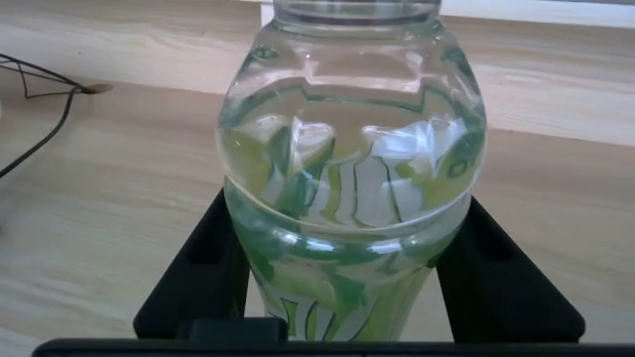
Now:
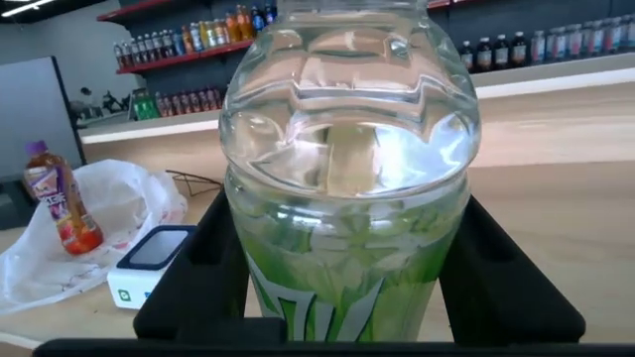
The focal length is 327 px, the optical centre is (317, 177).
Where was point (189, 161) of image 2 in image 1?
[31, 42]
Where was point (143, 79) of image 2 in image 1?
out of view
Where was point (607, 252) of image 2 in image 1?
[611, 283]
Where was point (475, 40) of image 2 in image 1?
out of view
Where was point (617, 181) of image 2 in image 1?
[609, 171]
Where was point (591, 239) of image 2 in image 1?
[588, 257]
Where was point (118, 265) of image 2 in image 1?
out of view
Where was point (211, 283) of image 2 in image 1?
on the gripper
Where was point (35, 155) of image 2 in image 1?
out of view
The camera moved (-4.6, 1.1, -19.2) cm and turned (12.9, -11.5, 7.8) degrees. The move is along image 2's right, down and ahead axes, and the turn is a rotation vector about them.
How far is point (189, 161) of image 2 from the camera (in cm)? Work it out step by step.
Same point in image 1: (31, 42)
Lens distortion: small
Corrected for the turn = (31, 42) rotated by (-12.9, 11.5, -7.8) degrees = (133, 162)
Shift in x = 133 - 189 = -56 px
Pixels from centre = 133 - 317 = -184 px
Depth = (focal length * move right - pixels from centre * move ahead) / shift = (327 * (-4.6) - (-184) * (-19.2)) / (-56) = (-1504.2 - 3532.8) / (-56) = -5037 / (-56) = 89.9 cm
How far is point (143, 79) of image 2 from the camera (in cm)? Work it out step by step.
Same point in image 1: out of view, so can't triangulate
Depth ~ 235.6 cm
